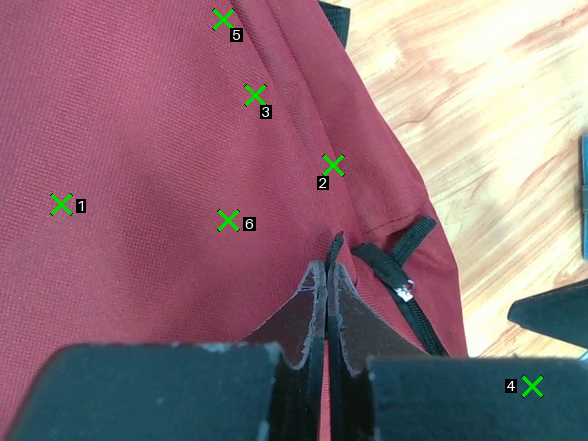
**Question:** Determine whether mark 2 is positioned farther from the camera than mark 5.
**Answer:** yes

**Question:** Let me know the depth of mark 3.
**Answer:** About 16.9 cm.

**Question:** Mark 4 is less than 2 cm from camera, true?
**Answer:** no

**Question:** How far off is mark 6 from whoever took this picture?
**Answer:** It's 16.3 cm away.

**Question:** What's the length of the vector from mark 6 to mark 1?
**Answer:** Estimated: 5.7 cm.

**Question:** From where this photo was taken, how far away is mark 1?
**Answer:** 14.1 cm or so.

